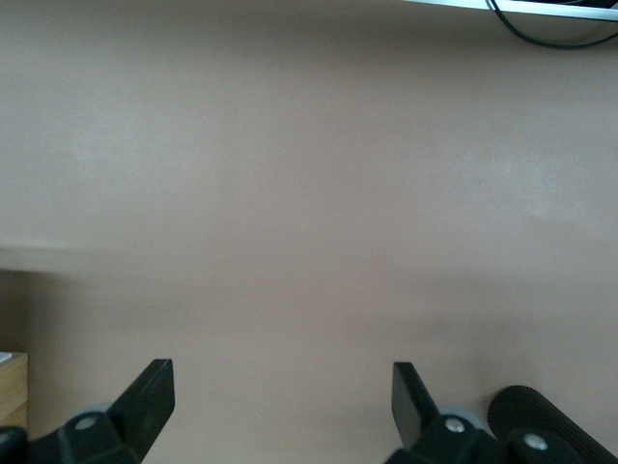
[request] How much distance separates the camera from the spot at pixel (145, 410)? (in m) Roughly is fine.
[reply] 0.12 meters
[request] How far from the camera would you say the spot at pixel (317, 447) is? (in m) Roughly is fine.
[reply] 0.58 meters
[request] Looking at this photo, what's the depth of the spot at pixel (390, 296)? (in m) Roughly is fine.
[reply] 0.56 meters
